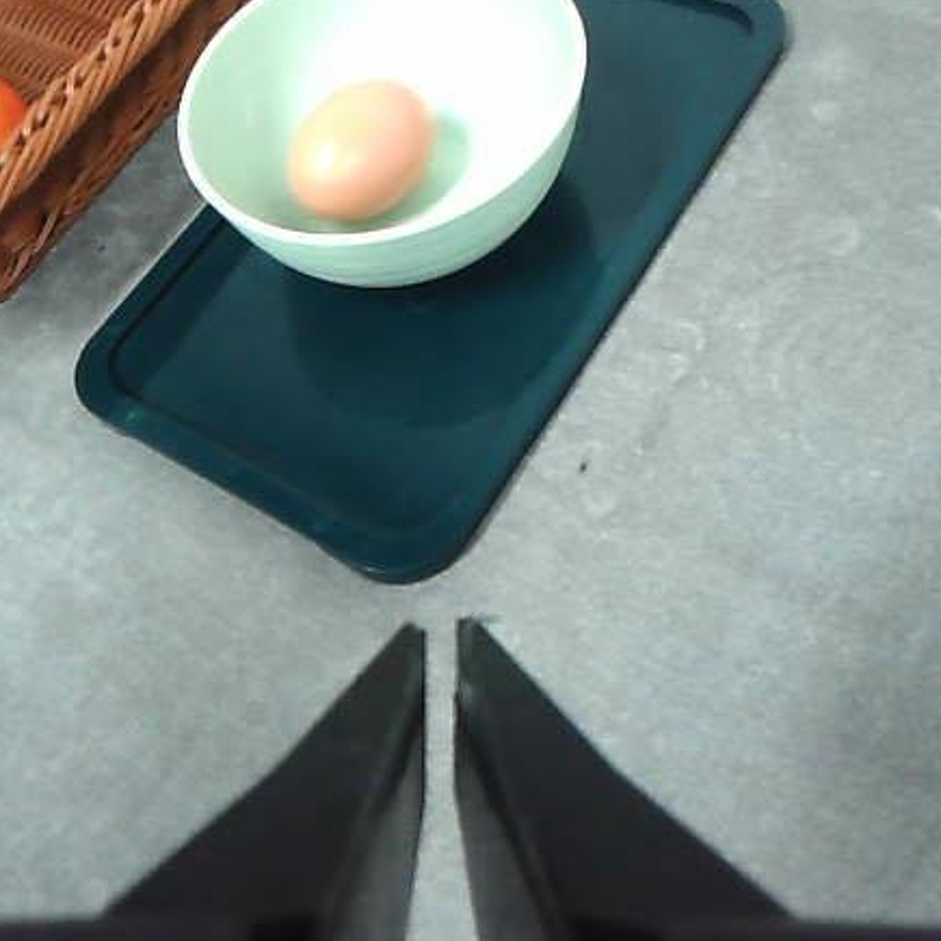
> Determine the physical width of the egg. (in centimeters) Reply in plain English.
The real width of the egg is roughly 5.5 cm.
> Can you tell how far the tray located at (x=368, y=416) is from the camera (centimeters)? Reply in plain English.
From the look of it, the tray located at (x=368, y=416) is 32.2 cm from the camera.
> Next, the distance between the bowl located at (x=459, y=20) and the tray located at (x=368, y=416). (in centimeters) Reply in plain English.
Between the bowl located at (x=459, y=20) and the tray located at (x=368, y=416), the distance is 14.6 cm.
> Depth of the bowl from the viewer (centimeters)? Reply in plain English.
In this image, the depth of the bowl is roughly 34.9 cm.
